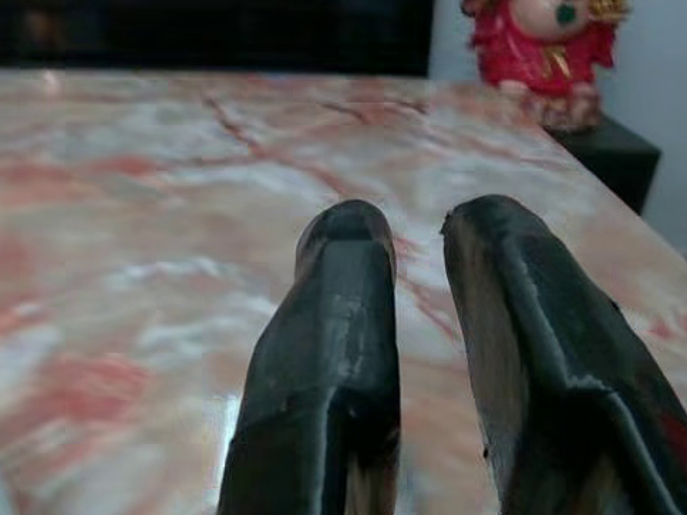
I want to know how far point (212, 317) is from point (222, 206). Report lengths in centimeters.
14.0

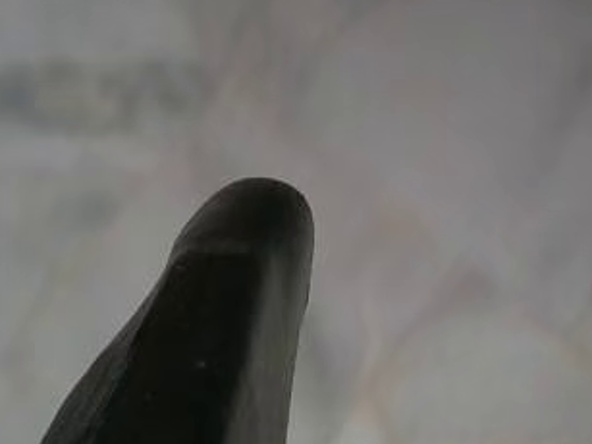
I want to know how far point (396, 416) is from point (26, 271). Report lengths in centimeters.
42.0

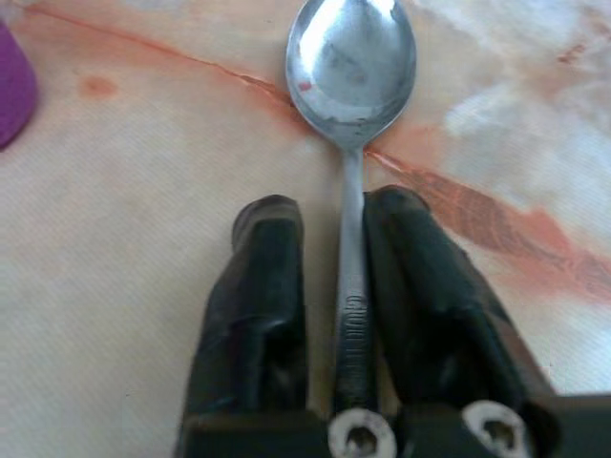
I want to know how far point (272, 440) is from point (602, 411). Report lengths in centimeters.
6.2

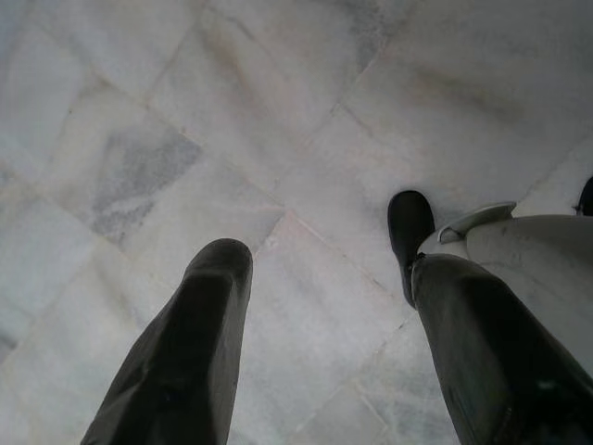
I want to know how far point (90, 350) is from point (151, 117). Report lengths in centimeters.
48.6

